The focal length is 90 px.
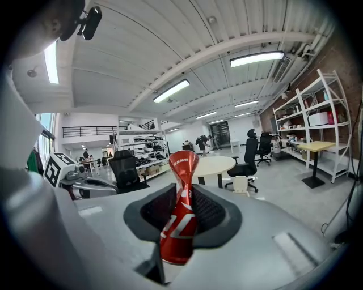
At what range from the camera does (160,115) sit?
398.9 cm

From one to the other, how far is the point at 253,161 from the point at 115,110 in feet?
12.936

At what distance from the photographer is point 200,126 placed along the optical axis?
4960 millimetres

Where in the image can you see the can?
[180,218]

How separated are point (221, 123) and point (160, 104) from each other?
3.853 meters

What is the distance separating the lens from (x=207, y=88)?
2.495m

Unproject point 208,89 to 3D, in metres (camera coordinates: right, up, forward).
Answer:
(0.826, 1.798, 2.562)

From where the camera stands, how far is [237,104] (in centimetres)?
336.5

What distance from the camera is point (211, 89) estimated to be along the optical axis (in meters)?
2.573

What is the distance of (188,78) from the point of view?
1930 mm

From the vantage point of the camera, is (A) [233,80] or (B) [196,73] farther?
(A) [233,80]

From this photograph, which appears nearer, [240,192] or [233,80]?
[240,192]

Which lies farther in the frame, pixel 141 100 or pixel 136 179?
pixel 141 100

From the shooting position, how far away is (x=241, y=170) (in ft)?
4.148

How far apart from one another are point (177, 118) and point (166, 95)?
2956mm

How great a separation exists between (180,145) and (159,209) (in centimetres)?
563.4

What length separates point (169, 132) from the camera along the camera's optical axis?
5.830 m

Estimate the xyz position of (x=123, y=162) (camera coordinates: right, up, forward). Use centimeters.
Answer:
(-111.2, -36.7, 136.0)
